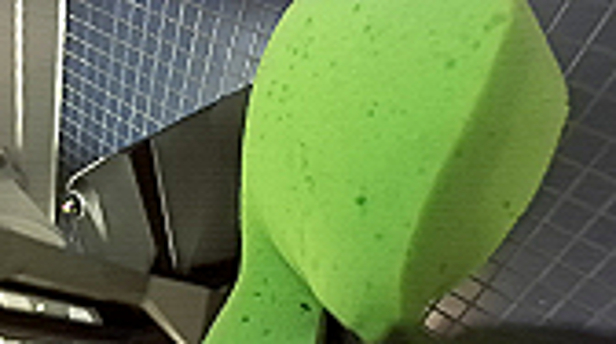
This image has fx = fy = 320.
Quick one: depth of the surface at (562, 272)?
Somewhere near 547 millimeters.
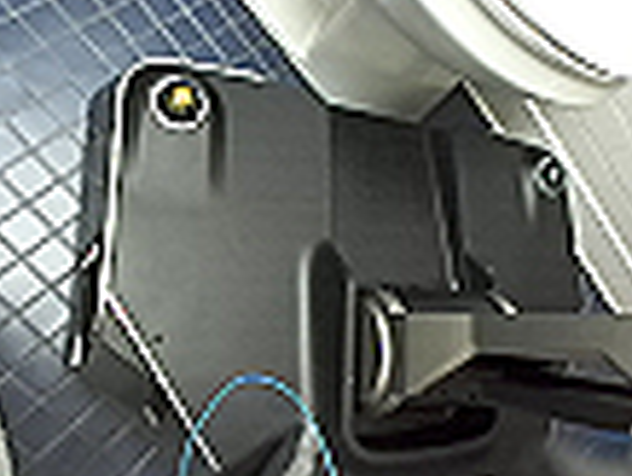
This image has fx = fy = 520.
Quick one: depth of the surface at (576, 66)?
Somewhere near 562 millimeters.
